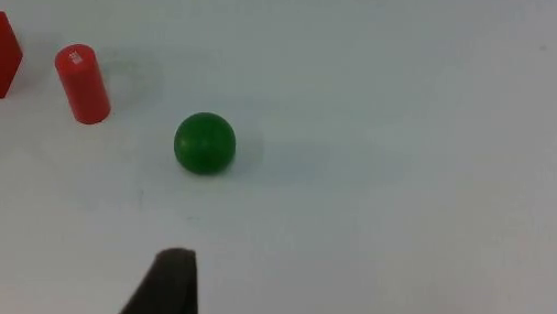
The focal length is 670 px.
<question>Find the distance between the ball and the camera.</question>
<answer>That's 0.454 m.</answer>
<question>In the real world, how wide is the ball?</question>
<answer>That'd be about 0.043 m.</answer>
